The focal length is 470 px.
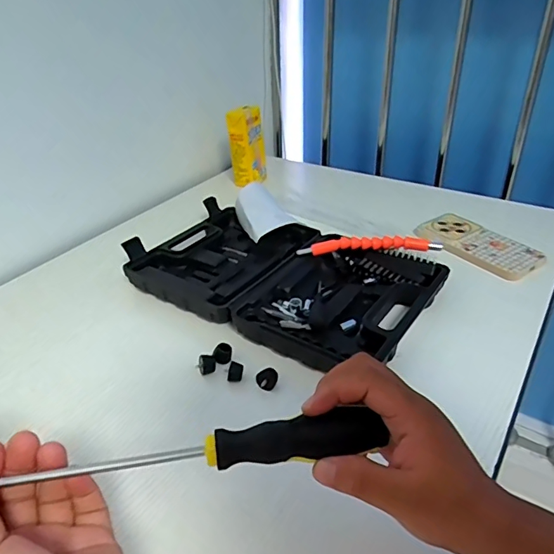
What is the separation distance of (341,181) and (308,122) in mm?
243

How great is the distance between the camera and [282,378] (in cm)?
46.1

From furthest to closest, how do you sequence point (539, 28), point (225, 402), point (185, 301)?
point (539, 28) → point (185, 301) → point (225, 402)

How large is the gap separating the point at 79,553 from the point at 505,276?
1.752 ft

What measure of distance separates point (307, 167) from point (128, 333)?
1.991 feet

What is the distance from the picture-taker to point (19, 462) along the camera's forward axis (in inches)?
10.06

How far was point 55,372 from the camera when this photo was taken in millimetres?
485

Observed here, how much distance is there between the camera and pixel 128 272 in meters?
0.579

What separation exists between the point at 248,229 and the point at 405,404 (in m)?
0.448

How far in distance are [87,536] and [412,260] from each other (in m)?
0.447

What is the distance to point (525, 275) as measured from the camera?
585 mm

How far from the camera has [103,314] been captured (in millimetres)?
565

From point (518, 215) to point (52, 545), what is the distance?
0.769 meters

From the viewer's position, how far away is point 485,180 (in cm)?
105.1

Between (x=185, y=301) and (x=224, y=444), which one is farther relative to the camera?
(x=185, y=301)

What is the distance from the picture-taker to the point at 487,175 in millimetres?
1042

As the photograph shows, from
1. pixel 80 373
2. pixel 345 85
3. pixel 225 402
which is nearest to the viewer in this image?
pixel 225 402

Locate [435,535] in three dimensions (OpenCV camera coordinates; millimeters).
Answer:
(82, 134, 246)

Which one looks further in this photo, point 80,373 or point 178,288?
point 178,288

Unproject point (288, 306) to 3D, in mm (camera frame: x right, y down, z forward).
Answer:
(12, 33, 529)

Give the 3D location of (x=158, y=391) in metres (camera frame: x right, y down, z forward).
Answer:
(-0.114, 0.110, 0.455)

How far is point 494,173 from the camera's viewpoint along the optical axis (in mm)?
1026
